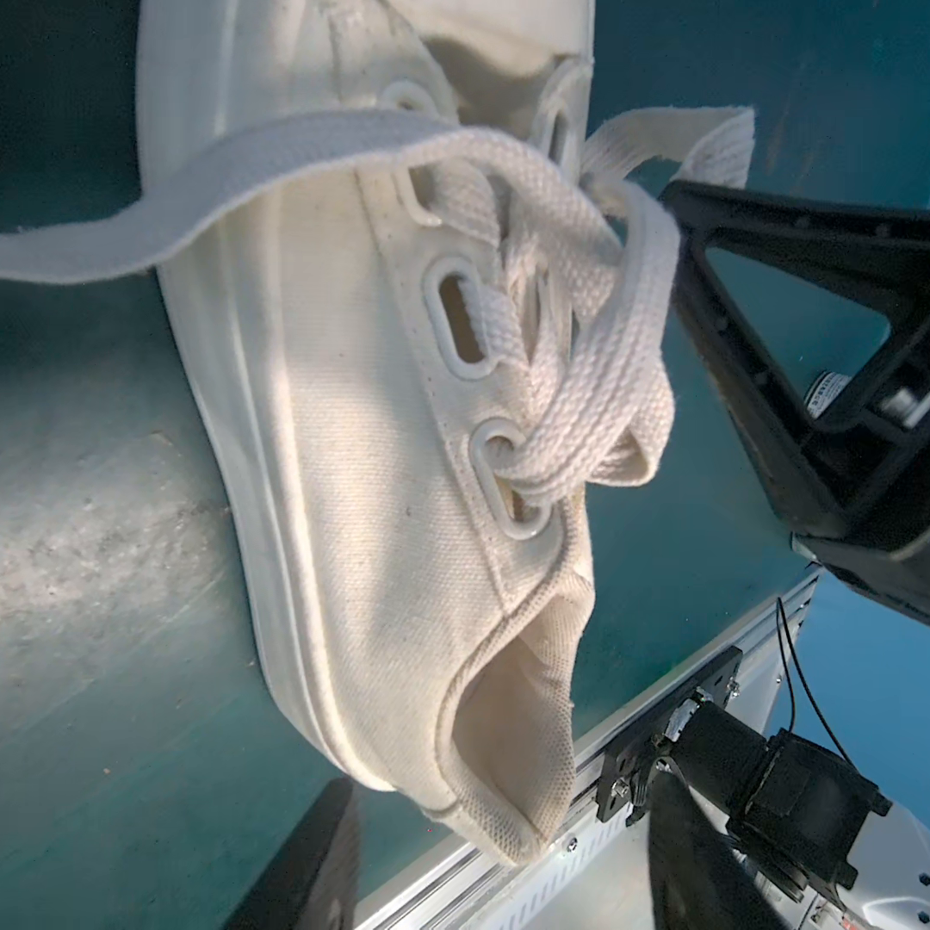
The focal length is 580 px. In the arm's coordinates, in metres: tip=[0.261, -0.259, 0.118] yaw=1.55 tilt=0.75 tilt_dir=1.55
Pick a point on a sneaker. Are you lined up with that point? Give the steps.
Sneaker: pixel (419, 311)
Going straight down, the gripper lands at: (310, 586)
Error right in the image ≈ 0.025 m
Error up in the image ≈ 0.059 m
Image right, in the arm's axes = (cos(yaw), sin(yaw)) = (cos(1.55), sin(1.55)) = (0.021, 1.000)
Image up, in the arm's axes = (-sin(yaw), cos(yaw)) = (-1.000, 0.021)
Move = error right · image right + error up · image up = 0.025 · (0.021, 1.000) + 0.059 · (-1.000, 0.021) = (-0.058, 0.026) m
Goal = tip + move = (0.261, -0.259) + (-0.058, 0.026) = (0.203, -0.233) m
Length of the move = √((-0.058)² + 0.026²) = 0.064 m
Lined up (within 0.02 m)? 0.064 ≥ 0.02, so no
